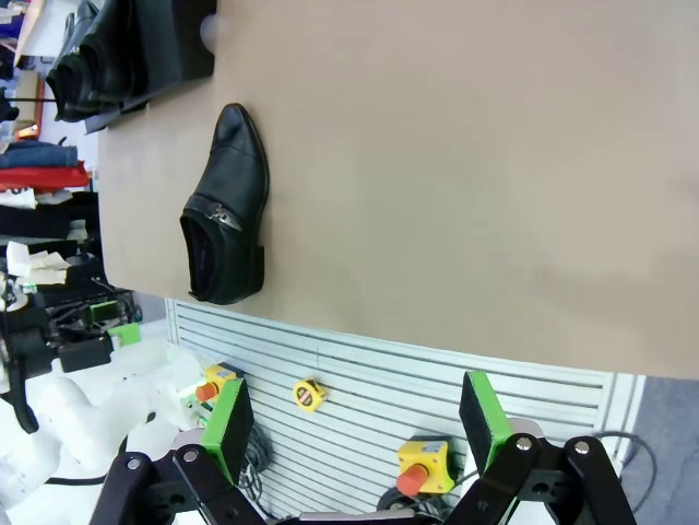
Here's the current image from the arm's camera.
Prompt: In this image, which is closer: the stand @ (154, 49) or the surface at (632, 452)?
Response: surface at (632, 452)

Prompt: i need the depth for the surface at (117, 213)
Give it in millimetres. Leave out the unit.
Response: 808

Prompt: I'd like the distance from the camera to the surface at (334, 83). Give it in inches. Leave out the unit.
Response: 17.3

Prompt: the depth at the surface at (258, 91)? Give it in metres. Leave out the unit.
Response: 0.508

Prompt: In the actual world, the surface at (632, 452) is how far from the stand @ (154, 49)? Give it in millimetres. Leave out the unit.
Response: 949

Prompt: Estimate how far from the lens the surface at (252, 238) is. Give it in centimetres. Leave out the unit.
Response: 51.8

